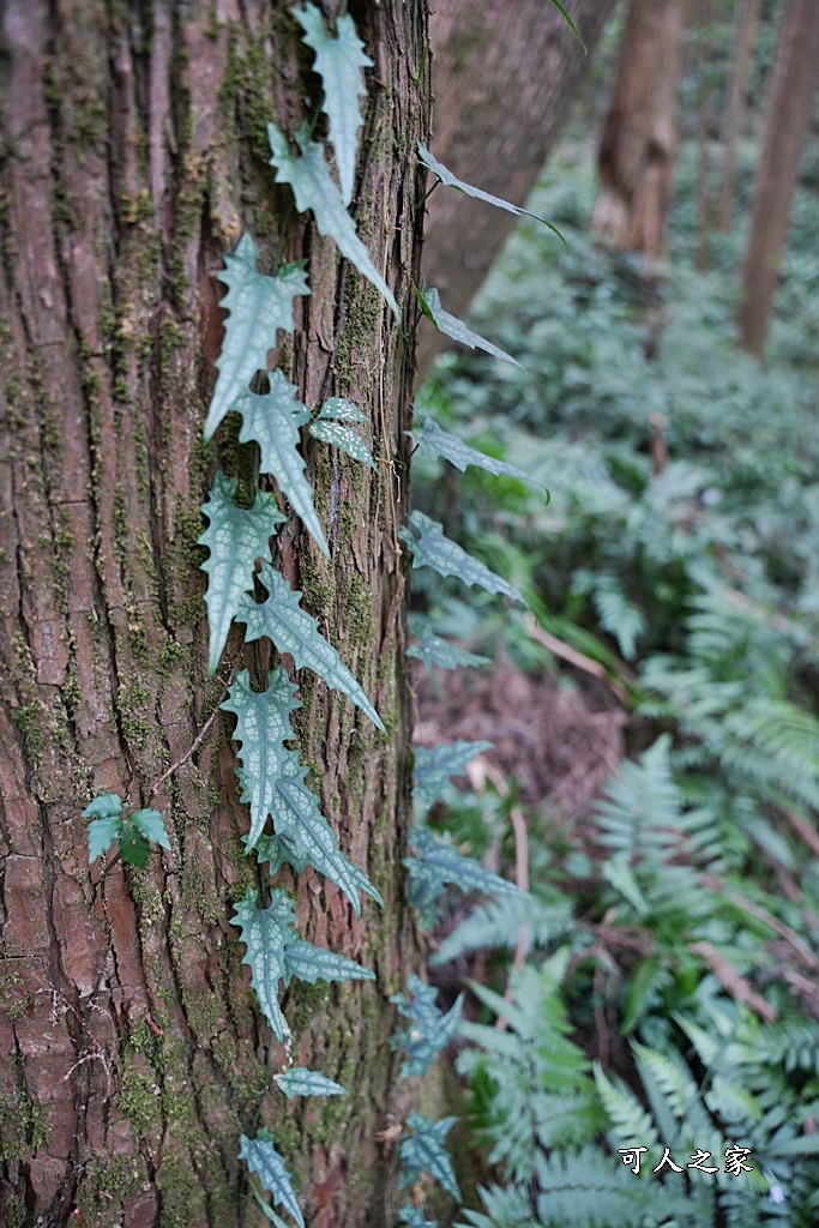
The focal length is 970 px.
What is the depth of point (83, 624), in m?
0.466
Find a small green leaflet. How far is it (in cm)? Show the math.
Pixel: (250, 323)
Endpoints: (208, 439), (257, 247)
Apparent span = √((257 − 208)² + (439 − 247)²) = 198 px
Actual span ≈ 8.5 cm
Distance from the camera = focal length × actual span / apparent span = 970 × 8.5 / 198 = 41.6 cm
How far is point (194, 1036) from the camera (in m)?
0.558
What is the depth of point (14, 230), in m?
0.406
